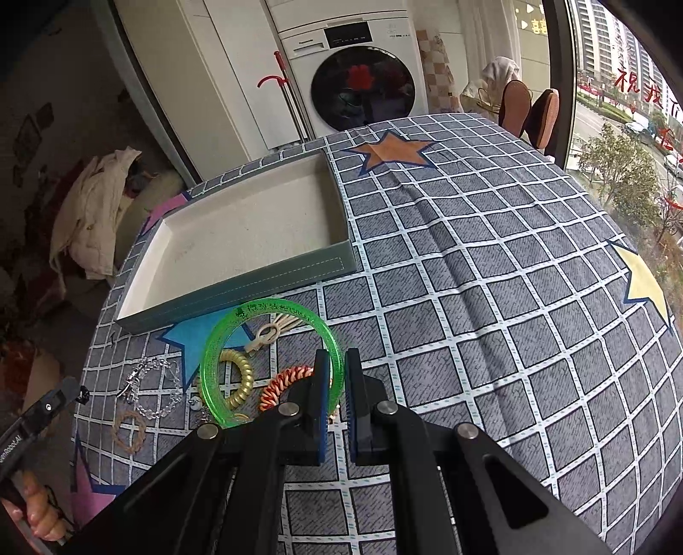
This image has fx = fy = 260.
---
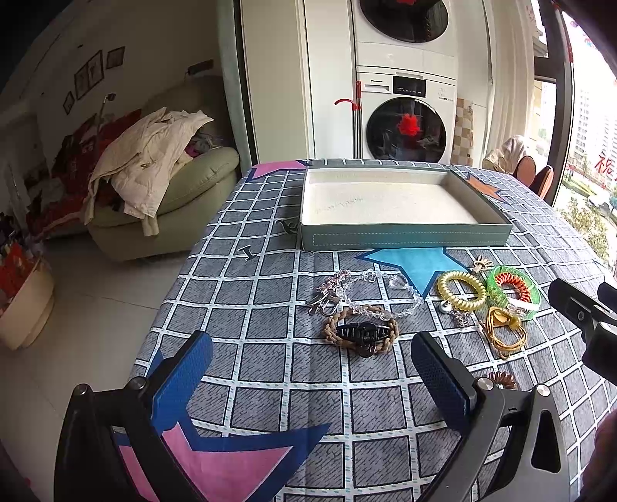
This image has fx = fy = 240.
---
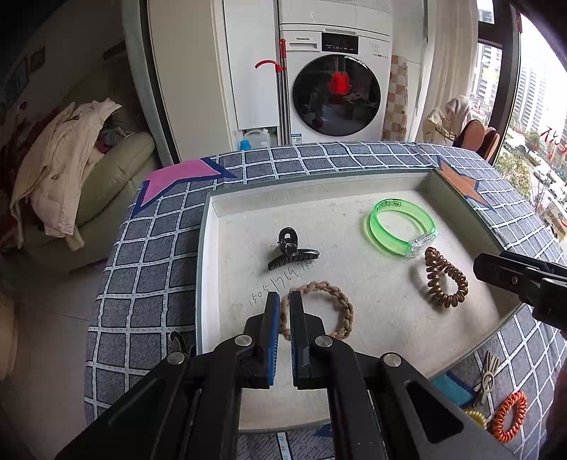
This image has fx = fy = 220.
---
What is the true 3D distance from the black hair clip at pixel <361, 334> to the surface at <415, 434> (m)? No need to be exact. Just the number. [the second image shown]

0.09

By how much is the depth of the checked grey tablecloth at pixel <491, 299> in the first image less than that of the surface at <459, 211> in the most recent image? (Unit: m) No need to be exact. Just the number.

0.03

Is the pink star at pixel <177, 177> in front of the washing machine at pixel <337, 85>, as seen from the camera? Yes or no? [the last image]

yes

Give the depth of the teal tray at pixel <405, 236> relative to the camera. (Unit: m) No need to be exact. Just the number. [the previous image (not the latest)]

0.26

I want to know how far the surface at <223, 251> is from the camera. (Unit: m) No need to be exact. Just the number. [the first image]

0.30

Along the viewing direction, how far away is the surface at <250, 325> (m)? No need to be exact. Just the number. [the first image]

0.22

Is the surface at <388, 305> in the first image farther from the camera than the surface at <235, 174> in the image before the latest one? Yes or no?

no

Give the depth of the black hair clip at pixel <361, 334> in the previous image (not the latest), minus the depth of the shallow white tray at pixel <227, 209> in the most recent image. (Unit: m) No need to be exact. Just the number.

-0.06

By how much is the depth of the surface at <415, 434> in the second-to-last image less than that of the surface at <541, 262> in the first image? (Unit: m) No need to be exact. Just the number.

0.06

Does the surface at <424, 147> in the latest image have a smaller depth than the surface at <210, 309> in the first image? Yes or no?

no

